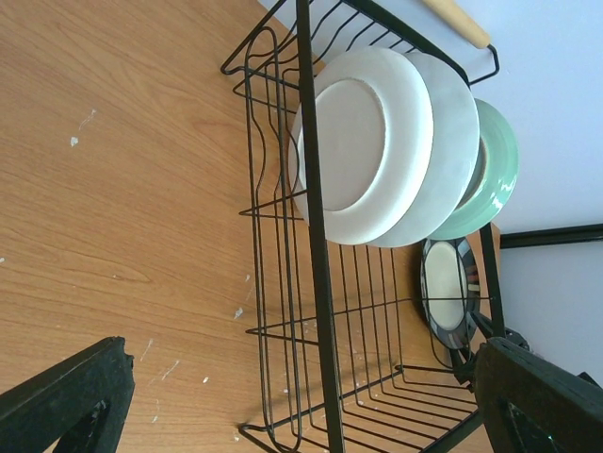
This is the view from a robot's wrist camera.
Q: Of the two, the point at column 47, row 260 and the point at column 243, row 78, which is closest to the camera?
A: That's the point at column 47, row 260.
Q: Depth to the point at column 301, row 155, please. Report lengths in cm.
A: That's 42 centimeters.
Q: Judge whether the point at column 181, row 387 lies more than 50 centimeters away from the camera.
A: no
